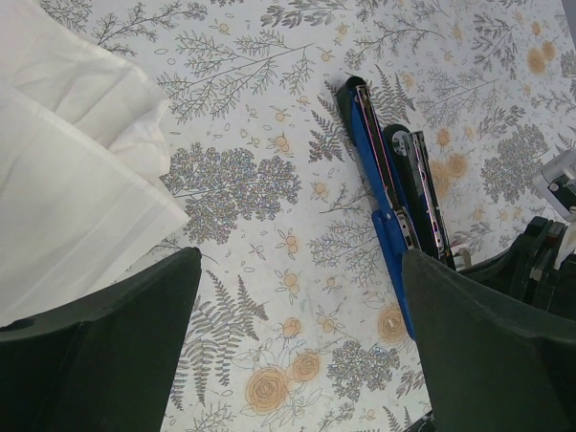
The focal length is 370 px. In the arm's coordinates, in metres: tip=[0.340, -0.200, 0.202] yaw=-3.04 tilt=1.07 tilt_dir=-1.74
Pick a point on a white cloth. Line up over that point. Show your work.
White cloth: pixel (83, 144)
Spot straight below the gripper: (206, 256)
Error right in the picture ≈ -0.094 m
Error up in the picture ≈ 0.074 m
Picture right, in the arm's axes = (cos(yaw), sin(yaw)) = (cos(-3.04), sin(-3.04)) = (-0.995, -0.101)
Picture up, in the arm's axes = (-sin(yaw), cos(yaw)) = (0.101, -0.995)
Move = error right * picture right + error up * picture up = -0.094 * (-0.995, -0.101) + 0.074 * (0.101, -0.995) = (0.101, -0.064) m
New position = tip + move = (0.340, -0.200) + (0.101, -0.064) = (0.441, -0.264) m
Length of the move = sqrt(0.101^2 + (-0.064)^2) = 0.120 m
Lined up already (within 0.02 m)? 0.120 >= 0.02, so no
